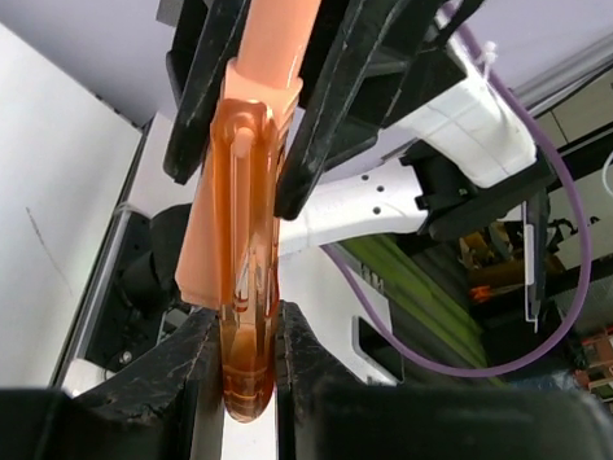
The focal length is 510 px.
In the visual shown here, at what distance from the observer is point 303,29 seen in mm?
87

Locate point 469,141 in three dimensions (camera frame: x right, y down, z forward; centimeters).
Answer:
(12.0, -6.5, 38.8)

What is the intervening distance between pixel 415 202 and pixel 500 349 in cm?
390.2

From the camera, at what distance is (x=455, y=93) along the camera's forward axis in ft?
1.078

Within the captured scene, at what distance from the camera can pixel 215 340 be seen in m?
0.108

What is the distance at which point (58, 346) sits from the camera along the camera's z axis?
458 millimetres

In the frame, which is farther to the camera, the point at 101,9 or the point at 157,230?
the point at 101,9

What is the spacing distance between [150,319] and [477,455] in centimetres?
54.3

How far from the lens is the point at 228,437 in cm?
57.4

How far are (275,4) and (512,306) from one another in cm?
434.4

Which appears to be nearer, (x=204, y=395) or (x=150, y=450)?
(x=150, y=450)

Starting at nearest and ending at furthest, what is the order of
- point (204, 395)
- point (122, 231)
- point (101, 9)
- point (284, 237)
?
point (204, 395)
point (284, 237)
point (122, 231)
point (101, 9)

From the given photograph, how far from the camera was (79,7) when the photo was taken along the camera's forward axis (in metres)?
0.614

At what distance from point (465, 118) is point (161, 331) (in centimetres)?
37.5

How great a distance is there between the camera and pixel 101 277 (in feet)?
1.703

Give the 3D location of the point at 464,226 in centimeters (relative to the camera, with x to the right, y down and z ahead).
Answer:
(14.6, -0.3, 48.2)

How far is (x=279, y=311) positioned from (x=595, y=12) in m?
0.654

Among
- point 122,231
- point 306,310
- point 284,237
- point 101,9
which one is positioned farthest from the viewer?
point 306,310

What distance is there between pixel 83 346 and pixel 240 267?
0.433 m

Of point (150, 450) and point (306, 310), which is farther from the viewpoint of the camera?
point (306, 310)

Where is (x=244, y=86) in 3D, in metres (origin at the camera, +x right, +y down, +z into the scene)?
(-0.011, -0.025, 0.088)

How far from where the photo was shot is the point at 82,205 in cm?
55.5

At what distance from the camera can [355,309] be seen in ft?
3.064
